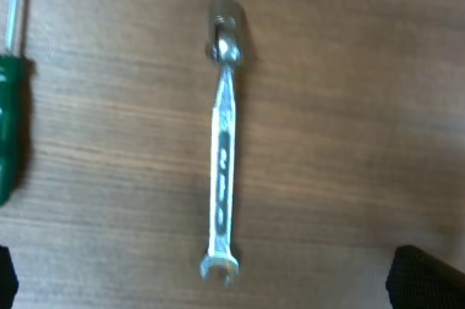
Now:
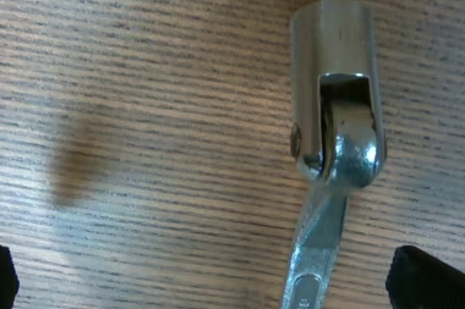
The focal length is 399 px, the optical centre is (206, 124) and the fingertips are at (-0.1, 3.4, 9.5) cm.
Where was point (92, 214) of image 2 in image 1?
[105, 123]
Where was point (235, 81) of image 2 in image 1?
[182, 42]
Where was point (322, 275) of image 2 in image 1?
[230, 131]
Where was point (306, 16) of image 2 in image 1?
[209, 3]
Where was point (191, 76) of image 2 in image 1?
[162, 42]
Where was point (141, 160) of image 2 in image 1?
[134, 87]
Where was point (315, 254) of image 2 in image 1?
[224, 115]
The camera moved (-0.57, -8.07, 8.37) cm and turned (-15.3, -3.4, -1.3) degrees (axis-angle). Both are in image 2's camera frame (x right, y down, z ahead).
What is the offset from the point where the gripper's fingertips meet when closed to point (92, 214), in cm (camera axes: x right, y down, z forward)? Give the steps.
Match in image 1: (105, 123)
Lens distortion: small
Without the rotation = (105, 123) rotated by (15.3, 3.4, 1.3) degrees = (128, 12)
Parallax in y = 12 - 214 = -202 px
Pixels from centre = 12 - 124 = -112 px
Depth = (focal length * move down - pixels from centre * move ahead) / parallax = (399 * (-8.07) - (-112) * 8.37) / (-202) = (-3219.93 - (-937.44)) / (-202) = -2282.49 / (-202) = 11.3 cm
Right of the camera = (x - centre x) * depth / focal length = (92 - 206) * 11.3 / 399 = -3.2 cm
Down from the camera = (y - centre y) * depth / focal length = (214 - 124) * 11.3 / 399 = 2.5 cm
Offset = (right, down, depth) - fingertips = (-3.2, 2.5, 11.3) - (-0.1, 3.4, 9.5) = (-3.1, -0.9, 1.8) cm
Between the fingers? no
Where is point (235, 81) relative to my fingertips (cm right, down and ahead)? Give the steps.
Match in image 1: (182, 42)
Lens distortion: small
Without the rotation = (182, 42) rotated by (15.3, 3.4, 1.3) degrees = (208, -79)
Parallax in y = -79 - 81 = -160 px
Pixels from centre = -79 - 124 = -203 px
Depth = (focal length * move down - pixels from centre * move ahead) / parallax = (399 * (-8.07) - (-203) * 8.37) / (-160) = (-3219.93 - (-1699.11)) / (-160) = -1520.82 / (-160) = 9.5 cm
Right of the camera = (x - centre x) * depth / focal length = (235 - 206) * 9.5 / 399 = 0.7 cm
Down from the camera = (y - centre y) * depth / focal length = (81 - 124) * 9.5 / 399 = -1.0 cm
Offset = (right, down, depth) - fingertips = (0.7, -1.0, 9.5) - (-0.1, 3.4, 9.5) = (0.8, -4.4, 0.0) cm
Between the fingers? no
